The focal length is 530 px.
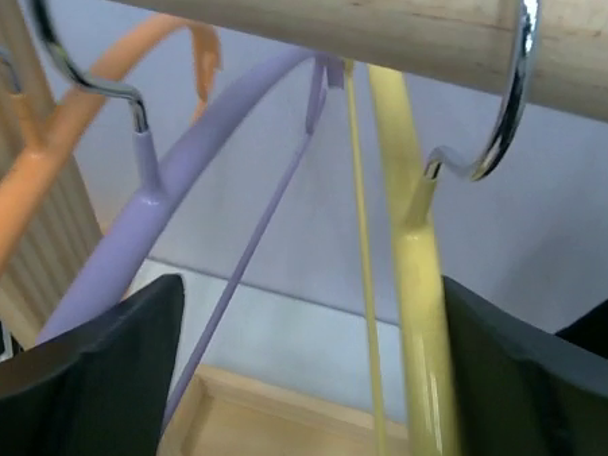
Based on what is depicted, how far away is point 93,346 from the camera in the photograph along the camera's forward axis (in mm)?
94

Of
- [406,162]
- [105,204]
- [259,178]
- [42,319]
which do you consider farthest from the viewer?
[105,204]

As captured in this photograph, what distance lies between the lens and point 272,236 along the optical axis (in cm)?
59.6

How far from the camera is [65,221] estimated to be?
0.601 feet

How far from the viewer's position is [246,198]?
1.822 feet

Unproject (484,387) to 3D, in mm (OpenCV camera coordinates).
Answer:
(35, 31, 102)

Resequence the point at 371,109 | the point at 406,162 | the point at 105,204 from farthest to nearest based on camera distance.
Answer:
1. the point at 105,204
2. the point at 371,109
3. the point at 406,162

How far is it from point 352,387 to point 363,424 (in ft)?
0.255

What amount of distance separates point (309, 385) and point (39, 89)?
52.4 centimetres

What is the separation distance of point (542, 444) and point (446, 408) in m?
0.036

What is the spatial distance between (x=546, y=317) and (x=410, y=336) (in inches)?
21.00

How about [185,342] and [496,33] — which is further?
[185,342]

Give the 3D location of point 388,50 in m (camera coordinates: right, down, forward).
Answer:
(0.013, -0.027, 0.079)

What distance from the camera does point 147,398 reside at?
0.388ft

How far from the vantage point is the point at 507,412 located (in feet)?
0.295

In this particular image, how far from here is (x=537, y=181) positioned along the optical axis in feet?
1.458

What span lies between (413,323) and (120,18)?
0.397 m

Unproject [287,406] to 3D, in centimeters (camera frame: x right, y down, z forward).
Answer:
(-1.7, 18.7, 55.5)

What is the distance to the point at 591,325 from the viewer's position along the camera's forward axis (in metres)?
0.373

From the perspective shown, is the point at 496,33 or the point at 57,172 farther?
the point at 57,172

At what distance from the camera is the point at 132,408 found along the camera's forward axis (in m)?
0.109

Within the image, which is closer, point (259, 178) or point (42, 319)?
point (42, 319)

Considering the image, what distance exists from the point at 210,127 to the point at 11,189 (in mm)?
53
